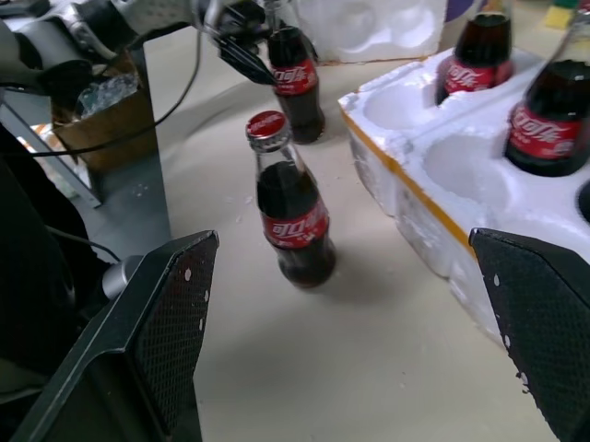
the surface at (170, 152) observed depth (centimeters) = 52
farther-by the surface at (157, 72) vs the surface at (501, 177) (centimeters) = 36
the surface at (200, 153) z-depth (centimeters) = 51
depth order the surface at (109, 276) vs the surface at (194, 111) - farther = surface at (194, 111)
